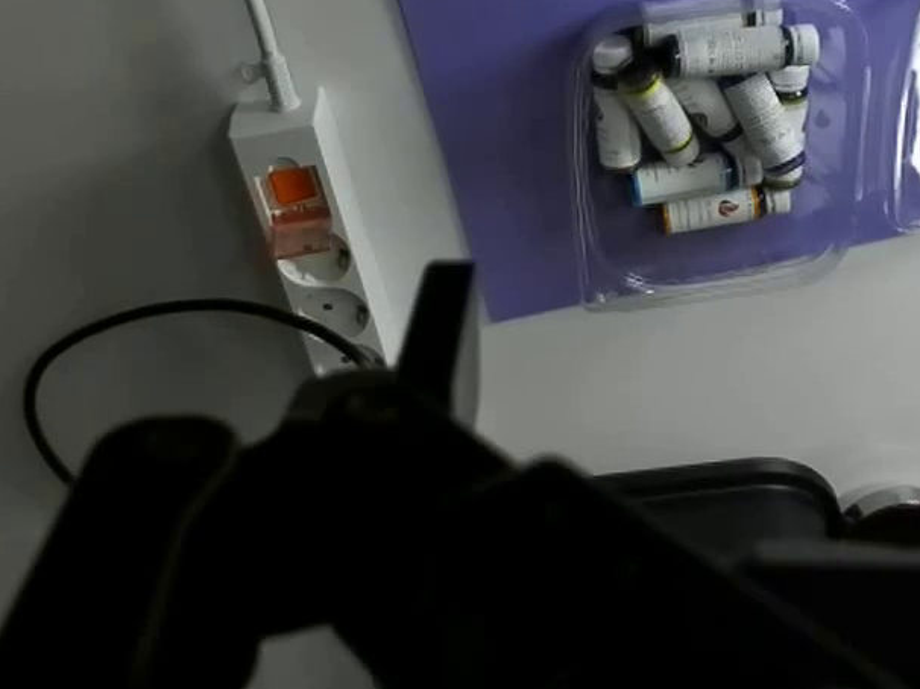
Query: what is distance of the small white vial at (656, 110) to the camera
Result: About 597 mm.
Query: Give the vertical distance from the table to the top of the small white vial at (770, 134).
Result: About 51 mm.
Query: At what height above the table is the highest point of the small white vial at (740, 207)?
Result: About 30 mm.
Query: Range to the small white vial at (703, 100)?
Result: About 614 mm.
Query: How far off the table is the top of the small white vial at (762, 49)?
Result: About 50 mm.
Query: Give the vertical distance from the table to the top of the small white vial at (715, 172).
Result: About 31 mm.
